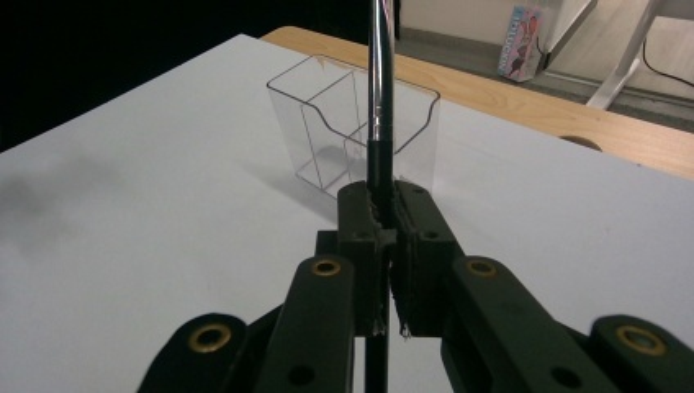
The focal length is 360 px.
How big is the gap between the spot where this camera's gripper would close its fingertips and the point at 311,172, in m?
0.220

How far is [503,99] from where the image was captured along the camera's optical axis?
43.5cm

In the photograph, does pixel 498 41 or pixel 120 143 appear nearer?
pixel 120 143

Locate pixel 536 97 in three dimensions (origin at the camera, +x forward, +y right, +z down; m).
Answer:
(0.429, 0.230, -0.120)

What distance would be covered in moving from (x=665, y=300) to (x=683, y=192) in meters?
0.109

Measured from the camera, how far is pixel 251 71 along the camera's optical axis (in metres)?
0.520

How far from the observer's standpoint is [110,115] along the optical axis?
48.6 cm

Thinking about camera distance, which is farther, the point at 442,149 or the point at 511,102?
the point at 511,102

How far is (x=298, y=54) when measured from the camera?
1.760 feet

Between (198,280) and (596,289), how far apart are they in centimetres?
29.5

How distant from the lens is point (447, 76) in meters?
0.485

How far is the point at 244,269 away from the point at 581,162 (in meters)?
0.311

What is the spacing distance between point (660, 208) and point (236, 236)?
347 mm

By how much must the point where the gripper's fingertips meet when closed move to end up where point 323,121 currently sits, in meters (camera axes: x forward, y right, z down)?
(0.143, -0.025, -0.060)

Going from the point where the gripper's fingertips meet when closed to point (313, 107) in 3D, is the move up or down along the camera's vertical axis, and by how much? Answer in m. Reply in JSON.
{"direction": "up", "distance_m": 0.070}

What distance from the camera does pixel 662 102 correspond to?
1322mm

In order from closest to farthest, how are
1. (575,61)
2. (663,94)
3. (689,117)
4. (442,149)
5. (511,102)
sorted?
(442,149)
(511,102)
(689,117)
(663,94)
(575,61)

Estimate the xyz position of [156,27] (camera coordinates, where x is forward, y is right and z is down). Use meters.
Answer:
(0.903, -0.486, -0.432)

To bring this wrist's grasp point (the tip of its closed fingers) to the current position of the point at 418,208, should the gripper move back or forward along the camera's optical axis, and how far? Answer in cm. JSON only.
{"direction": "back", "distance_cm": 2.3}

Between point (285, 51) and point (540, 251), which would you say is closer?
point (540, 251)

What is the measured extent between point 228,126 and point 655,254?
0.425 meters

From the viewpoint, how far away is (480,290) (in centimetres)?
6.4

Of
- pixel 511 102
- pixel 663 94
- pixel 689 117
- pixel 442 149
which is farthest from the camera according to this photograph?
pixel 663 94

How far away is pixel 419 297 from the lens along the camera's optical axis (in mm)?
77

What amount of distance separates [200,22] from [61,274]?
0.887 meters

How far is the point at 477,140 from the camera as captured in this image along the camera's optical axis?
0.360 meters

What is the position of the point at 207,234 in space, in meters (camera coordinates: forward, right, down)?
(0.319, -0.125, 0.035)
